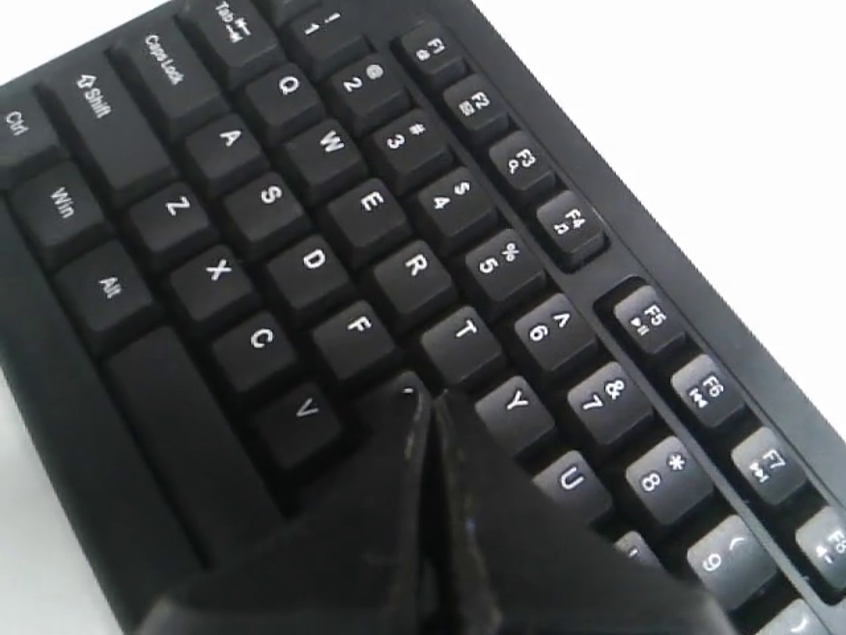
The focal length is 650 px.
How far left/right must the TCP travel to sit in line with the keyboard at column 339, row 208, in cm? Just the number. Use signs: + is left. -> 2.0
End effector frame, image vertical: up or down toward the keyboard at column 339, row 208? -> up
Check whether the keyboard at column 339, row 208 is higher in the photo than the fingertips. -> yes
